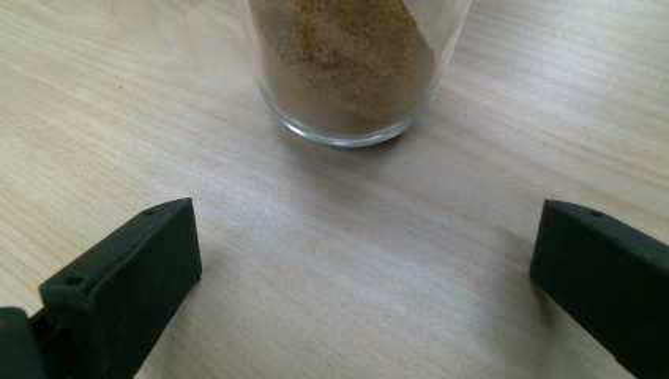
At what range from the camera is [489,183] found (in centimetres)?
14.5

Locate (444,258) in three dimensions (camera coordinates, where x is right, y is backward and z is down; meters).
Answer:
(0.042, -0.130, 0.026)

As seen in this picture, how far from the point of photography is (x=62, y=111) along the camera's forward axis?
162 mm

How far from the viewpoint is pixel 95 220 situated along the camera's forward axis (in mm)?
136

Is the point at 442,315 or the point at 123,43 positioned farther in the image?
the point at 123,43

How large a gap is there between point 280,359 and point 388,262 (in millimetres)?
50

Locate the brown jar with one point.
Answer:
(352, 67)

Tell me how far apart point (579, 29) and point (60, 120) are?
0.907ft

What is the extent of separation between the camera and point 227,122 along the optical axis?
6.29 inches

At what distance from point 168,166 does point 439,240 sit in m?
0.117

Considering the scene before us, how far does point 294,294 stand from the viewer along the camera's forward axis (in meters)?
0.123

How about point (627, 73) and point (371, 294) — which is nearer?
point (371, 294)

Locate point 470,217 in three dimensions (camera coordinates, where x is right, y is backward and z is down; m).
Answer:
(0.055, -0.138, 0.011)

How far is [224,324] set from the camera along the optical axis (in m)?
0.117

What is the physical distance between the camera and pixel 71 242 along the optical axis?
0.131 metres

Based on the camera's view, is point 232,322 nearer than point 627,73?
Yes

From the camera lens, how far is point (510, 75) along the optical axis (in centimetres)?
17.4

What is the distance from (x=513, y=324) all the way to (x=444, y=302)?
0.024m
